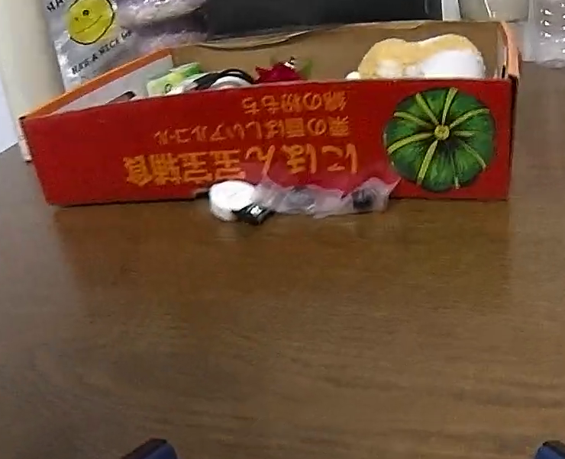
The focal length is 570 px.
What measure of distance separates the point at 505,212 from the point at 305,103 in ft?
0.401

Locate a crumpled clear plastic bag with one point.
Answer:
(325,200)

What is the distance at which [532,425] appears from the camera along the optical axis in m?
0.161

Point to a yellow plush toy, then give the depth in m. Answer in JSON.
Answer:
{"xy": [417, 56], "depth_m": 0.434}

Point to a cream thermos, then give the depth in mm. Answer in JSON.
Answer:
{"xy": [20, 14], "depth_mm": 489}

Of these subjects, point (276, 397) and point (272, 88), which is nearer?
point (276, 397)

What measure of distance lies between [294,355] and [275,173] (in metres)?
0.146

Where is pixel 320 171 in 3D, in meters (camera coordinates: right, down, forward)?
(0.021, -0.033, 0.325)

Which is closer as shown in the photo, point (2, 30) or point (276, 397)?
point (276, 397)

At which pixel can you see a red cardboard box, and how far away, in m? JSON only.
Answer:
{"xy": [279, 151], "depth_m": 0.326}

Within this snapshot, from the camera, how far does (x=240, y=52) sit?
21.19 inches

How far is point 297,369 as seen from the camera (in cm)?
20.6

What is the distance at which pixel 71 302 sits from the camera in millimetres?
280

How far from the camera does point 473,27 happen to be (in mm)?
458

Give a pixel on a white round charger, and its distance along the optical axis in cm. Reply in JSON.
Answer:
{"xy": [234, 200], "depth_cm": 32.7}

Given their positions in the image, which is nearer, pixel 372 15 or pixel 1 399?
pixel 1 399

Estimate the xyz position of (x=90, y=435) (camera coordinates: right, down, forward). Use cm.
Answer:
(-7.3, 7.4, 19.3)

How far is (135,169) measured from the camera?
364mm

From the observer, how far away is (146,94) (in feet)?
1.711

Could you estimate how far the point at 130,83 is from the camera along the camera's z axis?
50.0 centimetres

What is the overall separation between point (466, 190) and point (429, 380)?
143 millimetres

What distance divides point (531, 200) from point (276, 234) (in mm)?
142
